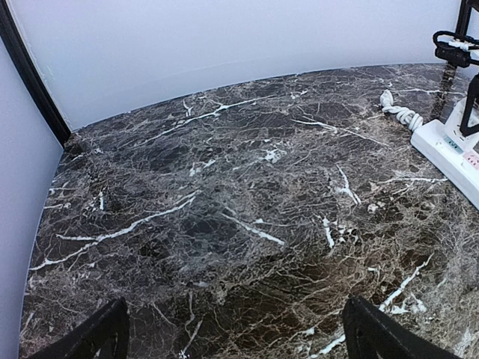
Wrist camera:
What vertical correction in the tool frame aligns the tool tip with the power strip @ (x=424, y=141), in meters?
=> 0.014 up
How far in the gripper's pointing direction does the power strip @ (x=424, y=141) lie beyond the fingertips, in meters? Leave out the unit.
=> 0.249
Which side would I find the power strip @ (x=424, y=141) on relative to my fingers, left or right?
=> right
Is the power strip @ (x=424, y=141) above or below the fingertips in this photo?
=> above
